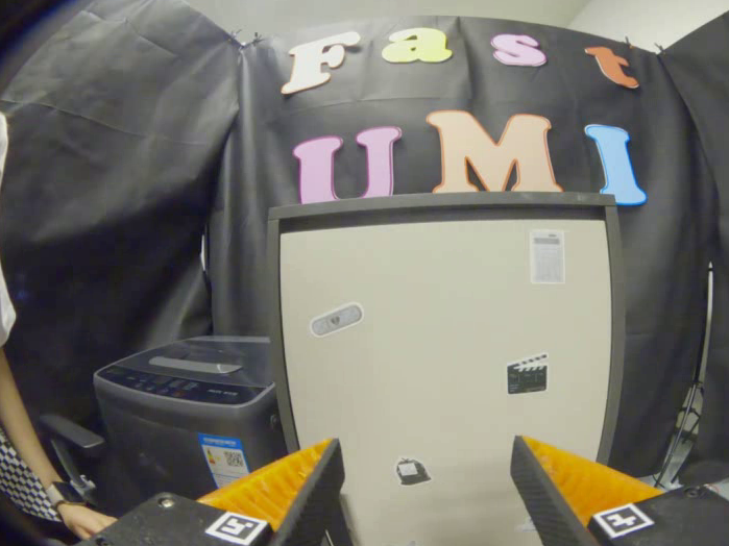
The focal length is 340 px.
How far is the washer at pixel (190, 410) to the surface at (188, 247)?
Somewhere around 696mm.
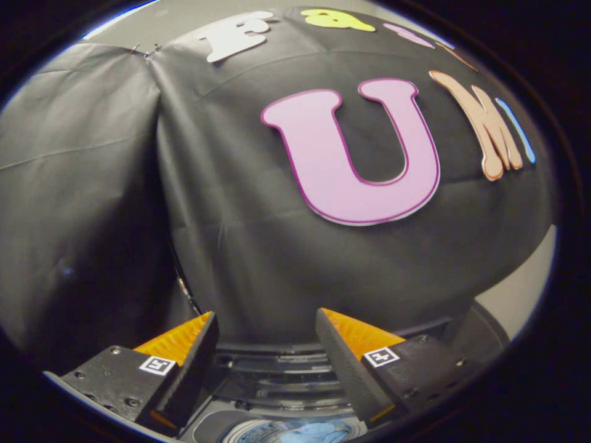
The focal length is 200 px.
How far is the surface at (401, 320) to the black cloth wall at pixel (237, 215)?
Somewhere around 383mm.
